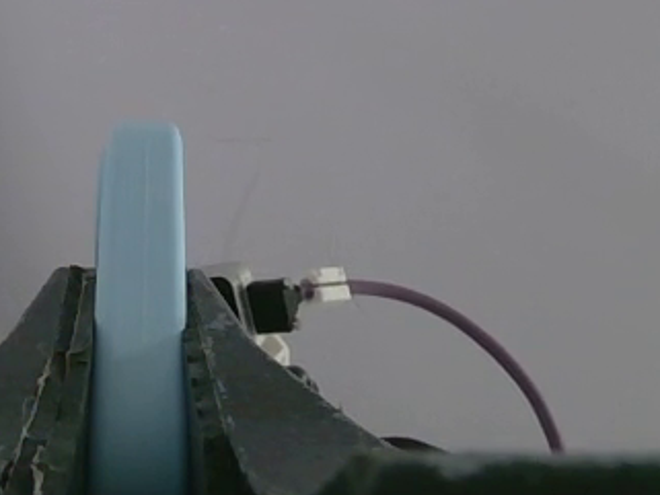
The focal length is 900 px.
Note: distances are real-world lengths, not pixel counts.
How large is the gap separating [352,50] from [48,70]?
0.269m

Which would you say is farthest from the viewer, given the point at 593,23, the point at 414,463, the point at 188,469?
the point at 593,23

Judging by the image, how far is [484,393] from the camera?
2.546ft

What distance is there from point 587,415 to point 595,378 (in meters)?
0.030

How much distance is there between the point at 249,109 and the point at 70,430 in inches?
27.29

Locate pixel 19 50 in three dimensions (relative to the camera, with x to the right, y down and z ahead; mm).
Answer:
(-280, -178, 763)

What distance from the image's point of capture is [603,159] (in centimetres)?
75.4

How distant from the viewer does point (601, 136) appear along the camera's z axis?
753 mm

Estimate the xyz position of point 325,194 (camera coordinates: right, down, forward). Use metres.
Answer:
(-0.007, -0.046, 0.765)

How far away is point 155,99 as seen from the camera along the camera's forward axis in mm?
763

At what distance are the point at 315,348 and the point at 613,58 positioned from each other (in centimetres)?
33.3

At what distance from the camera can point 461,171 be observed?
2.490 feet

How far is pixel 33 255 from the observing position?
30.59 inches

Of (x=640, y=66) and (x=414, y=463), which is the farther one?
(x=640, y=66)

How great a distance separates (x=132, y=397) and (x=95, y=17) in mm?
719

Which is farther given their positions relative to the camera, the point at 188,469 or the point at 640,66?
the point at 640,66

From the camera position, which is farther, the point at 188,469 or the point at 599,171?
the point at 599,171

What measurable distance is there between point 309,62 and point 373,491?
0.740 meters

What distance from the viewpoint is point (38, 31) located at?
0.762m

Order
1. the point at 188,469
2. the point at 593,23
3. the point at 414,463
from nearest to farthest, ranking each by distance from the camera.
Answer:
the point at 414,463 < the point at 188,469 < the point at 593,23

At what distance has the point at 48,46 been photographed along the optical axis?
762 mm

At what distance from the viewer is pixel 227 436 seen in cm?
7.8

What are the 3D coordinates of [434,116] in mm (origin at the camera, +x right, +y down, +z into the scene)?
(82, -109, 756)
